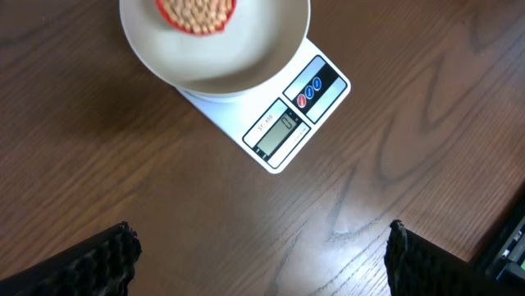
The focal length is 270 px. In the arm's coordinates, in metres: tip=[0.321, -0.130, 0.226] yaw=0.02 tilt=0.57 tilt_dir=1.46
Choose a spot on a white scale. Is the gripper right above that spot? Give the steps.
White scale: pixel (272, 118)
Where the gripper would land: (247, 196)
Error right in the picture ≈ 0.028 m
Error up in the picture ≈ 0.091 m
Picture right, in the arm's axes = (cos(yaw), sin(yaw)) = (cos(0.02), sin(0.02)) = (1.000, 0.020)
Picture up, in the arm's axes = (-sin(yaw), cos(yaw)) = (-0.020, 1.000)
Move = error right × picture right + error up × picture up = 0.028 × (1.000, 0.020) + 0.091 × (-0.020, 1.000) = (0.026, 0.092) m
New position = tip + move = (0.321, -0.130) + (0.026, 0.092) = (0.347, -0.038) m
Length of the move = √(0.026² + 0.092²) = 0.096 m
Lined up (within 0.02 m)? 0.096 ≥ 0.02, so no
